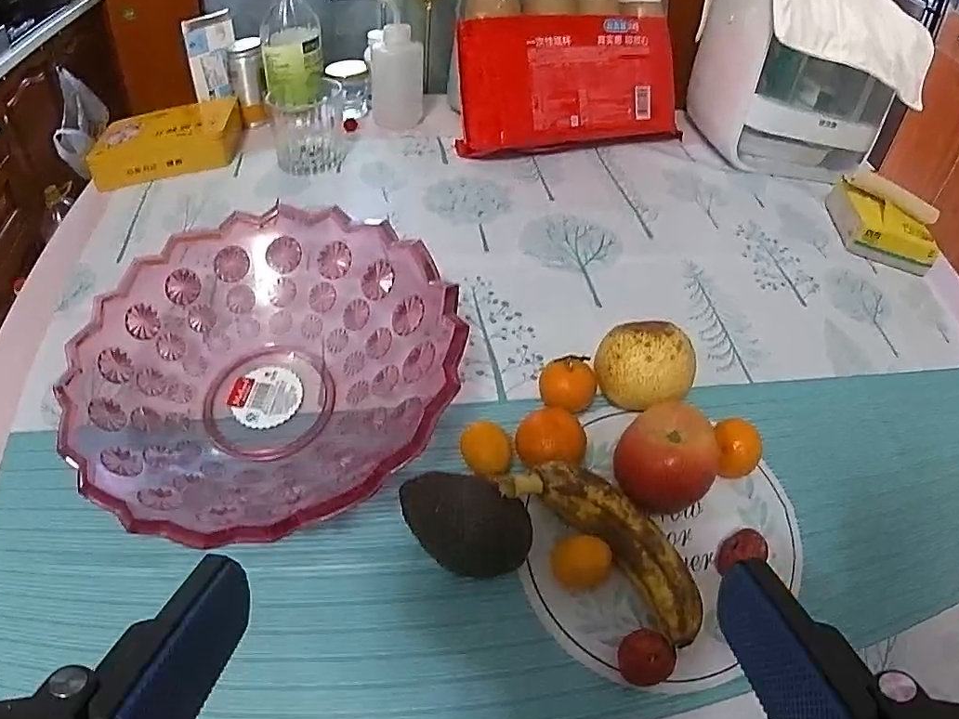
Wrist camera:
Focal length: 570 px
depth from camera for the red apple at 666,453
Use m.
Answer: Looks like 0.327 meters.
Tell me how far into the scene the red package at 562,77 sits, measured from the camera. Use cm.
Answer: The camera is 54.5 centimeters from the red package at 562,77.
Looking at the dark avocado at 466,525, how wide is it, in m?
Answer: 0.070 meters
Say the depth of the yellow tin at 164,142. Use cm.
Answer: 53.3 centimeters from the camera.
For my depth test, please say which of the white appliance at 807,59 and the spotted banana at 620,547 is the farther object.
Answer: Looks like the white appliance.
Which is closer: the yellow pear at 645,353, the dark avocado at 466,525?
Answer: That would be the dark avocado.
